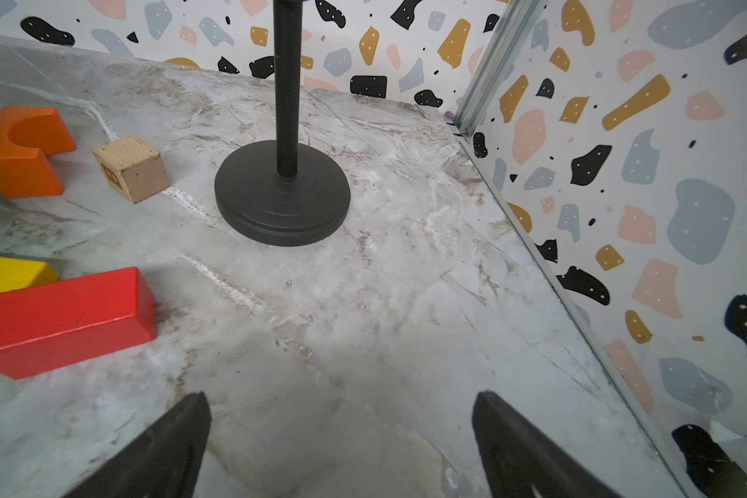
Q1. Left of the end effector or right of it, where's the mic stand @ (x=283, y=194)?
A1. left

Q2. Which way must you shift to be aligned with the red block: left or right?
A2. left

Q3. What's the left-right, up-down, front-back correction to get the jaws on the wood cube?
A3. left by 14.6 centimeters, up by 4.8 centimeters and forward by 12.9 centimeters

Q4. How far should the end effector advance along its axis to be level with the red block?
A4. around 3.4 centimeters

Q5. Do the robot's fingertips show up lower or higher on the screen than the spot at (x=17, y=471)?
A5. higher

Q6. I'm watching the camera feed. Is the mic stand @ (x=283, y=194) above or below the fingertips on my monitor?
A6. above

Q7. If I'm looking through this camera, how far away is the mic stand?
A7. around 21.3 centimeters

